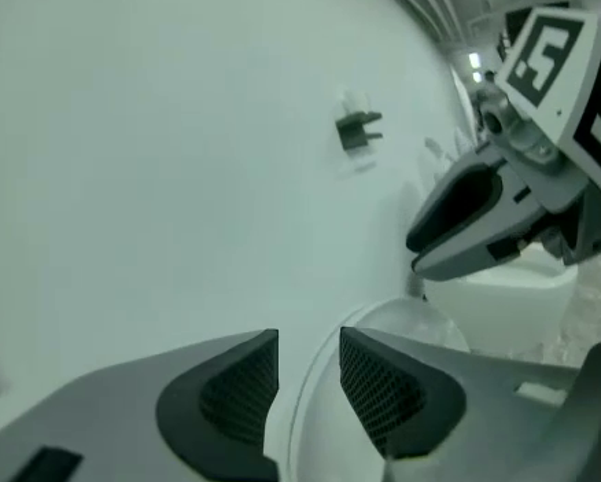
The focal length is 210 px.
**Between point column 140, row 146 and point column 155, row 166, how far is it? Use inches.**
1.8

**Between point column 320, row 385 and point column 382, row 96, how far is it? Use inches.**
43.1

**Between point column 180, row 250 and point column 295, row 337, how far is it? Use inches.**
14.1

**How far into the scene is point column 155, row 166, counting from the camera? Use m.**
0.317

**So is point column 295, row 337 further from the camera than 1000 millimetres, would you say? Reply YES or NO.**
NO.

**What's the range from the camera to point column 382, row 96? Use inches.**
31.8

